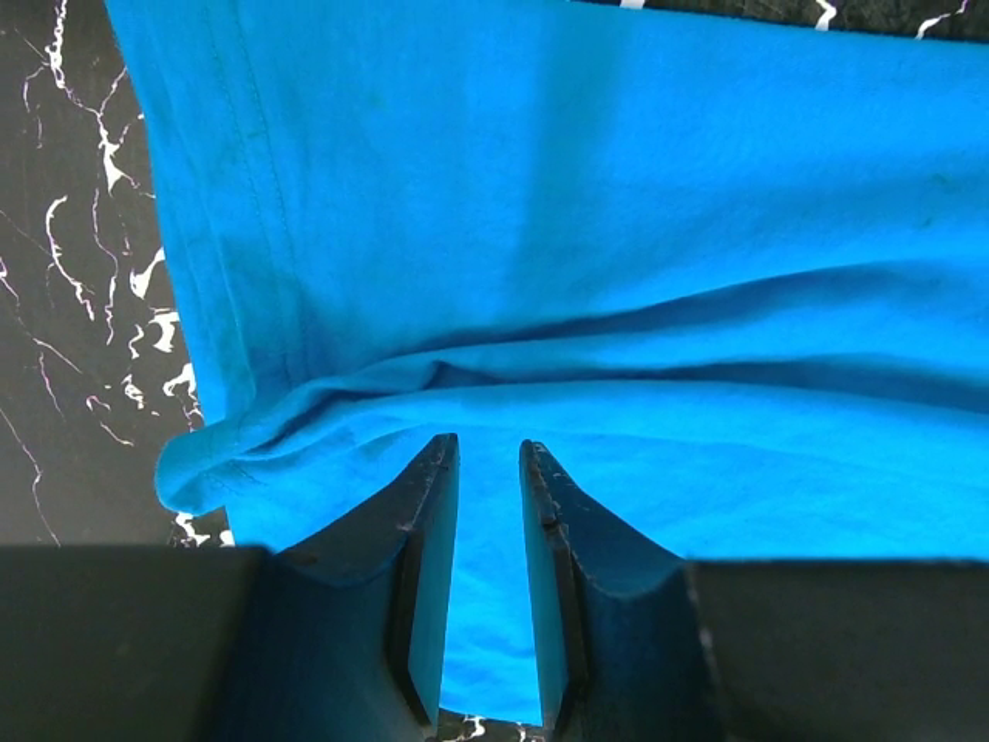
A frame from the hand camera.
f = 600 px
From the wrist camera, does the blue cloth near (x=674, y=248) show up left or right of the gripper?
Right, I think.

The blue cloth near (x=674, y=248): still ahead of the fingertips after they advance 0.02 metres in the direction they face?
yes

